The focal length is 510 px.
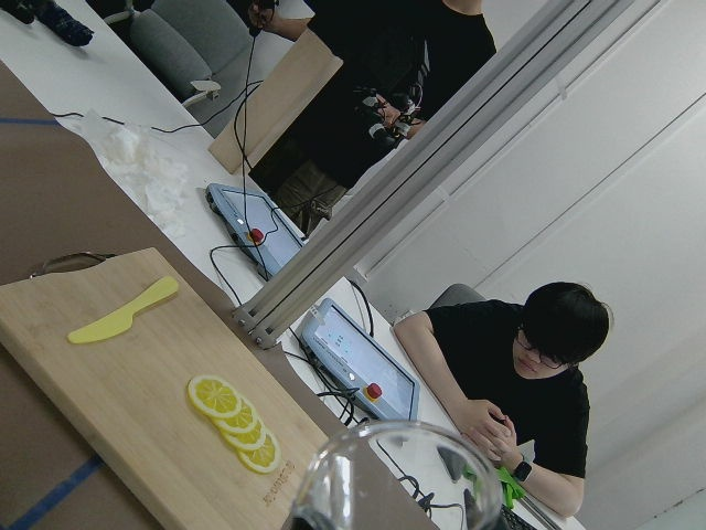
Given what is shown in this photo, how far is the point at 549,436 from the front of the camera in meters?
1.349

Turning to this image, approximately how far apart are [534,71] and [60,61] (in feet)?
3.225

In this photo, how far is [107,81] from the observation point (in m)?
1.159

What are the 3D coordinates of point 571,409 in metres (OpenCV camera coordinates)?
(0.572, 0.383, 1.340)

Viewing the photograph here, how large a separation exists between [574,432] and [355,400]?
2.392ft

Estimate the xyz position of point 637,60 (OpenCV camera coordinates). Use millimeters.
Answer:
(1198, -861, 2156)

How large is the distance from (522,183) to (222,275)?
1814 millimetres

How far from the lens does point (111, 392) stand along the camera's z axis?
448 millimetres

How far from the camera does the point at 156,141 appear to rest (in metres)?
1.121

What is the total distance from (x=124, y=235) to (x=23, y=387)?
267 mm

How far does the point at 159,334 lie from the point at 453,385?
0.882 m

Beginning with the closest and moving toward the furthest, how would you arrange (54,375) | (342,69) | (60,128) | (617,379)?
(54,375)
(60,128)
(342,69)
(617,379)

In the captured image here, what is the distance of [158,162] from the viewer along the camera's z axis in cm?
94.9

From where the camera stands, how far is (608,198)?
7.576 feet

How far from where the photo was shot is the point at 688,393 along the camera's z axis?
2146 mm

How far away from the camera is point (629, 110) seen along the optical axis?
220.6 centimetres

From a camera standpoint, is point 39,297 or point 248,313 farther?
point 248,313

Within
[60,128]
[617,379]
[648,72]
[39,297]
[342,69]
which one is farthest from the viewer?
[617,379]

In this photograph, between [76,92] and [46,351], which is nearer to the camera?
[46,351]

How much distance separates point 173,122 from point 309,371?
2.452ft

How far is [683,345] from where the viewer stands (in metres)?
2.383

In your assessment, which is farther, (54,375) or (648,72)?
(648,72)

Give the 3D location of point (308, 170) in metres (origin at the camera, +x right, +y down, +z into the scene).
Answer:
(-0.146, -0.295, 1.621)
